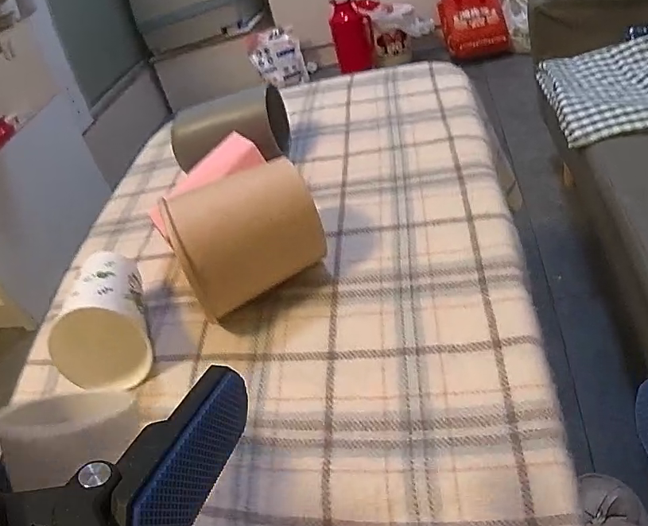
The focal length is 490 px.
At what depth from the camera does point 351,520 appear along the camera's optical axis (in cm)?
20.7

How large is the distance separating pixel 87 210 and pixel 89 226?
0.052 m

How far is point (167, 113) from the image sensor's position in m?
2.052

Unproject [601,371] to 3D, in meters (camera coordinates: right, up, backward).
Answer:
(0.439, -0.185, -0.690)

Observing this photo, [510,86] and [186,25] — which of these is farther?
[186,25]

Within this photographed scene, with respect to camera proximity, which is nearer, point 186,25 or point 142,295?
point 142,295

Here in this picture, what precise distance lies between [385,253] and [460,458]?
0.151 meters

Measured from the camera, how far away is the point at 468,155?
0.374 meters

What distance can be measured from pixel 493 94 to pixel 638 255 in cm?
106.5

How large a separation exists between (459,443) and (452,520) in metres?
0.039

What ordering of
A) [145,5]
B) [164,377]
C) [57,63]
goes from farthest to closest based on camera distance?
[145,5], [57,63], [164,377]

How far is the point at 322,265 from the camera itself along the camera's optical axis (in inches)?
13.19

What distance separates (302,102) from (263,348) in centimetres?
32.5

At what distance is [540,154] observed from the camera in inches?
45.03

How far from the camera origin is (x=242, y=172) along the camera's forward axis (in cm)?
30.2

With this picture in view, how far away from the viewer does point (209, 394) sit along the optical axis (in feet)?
0.332

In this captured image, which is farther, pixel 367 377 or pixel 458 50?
pixel 458 50

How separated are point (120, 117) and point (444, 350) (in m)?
1.819

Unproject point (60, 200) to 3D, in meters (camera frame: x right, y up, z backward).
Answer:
(-0.852, 0.177, -1.397)

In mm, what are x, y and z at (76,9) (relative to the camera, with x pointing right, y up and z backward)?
(-970, 875, -1471)

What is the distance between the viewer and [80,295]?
285mm

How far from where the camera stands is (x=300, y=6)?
175.4cm

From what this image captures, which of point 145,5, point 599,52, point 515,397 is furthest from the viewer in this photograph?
point 145,5
